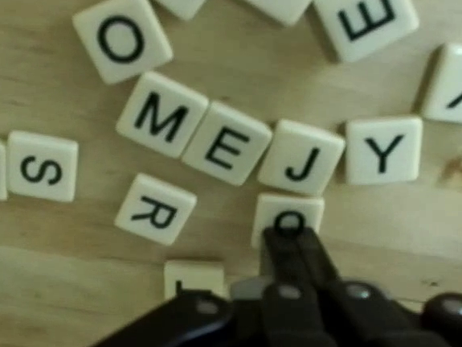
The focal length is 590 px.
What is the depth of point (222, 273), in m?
0.18
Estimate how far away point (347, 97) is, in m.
0.15
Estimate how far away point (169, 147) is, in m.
0.16
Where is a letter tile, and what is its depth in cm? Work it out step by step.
Pixel: (120, 28)
Endpoints: (105, 1), (141, 72)
Size in the image = √((141 − 105)² + (72 − 1)²) = 80 px
True size ≈ 1.8 cm
Distance = focal length × true size ÷ size in the image = 590 × 1.8 ÷ 80 = 13.3 cm
